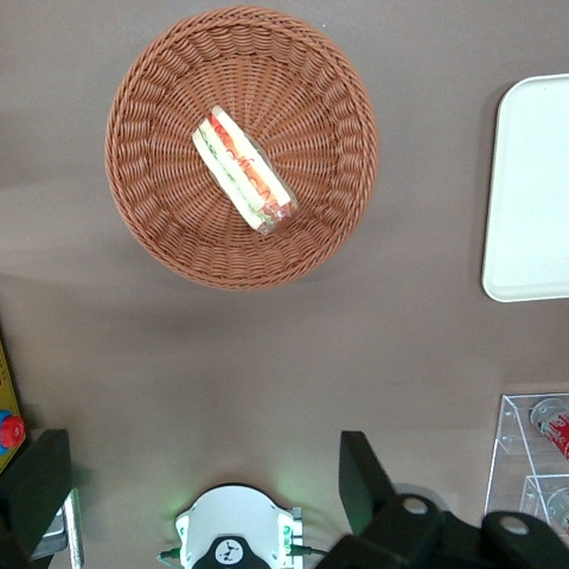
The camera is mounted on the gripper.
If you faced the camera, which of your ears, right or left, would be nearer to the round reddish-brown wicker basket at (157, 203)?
right
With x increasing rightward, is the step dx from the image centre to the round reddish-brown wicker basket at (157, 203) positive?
no
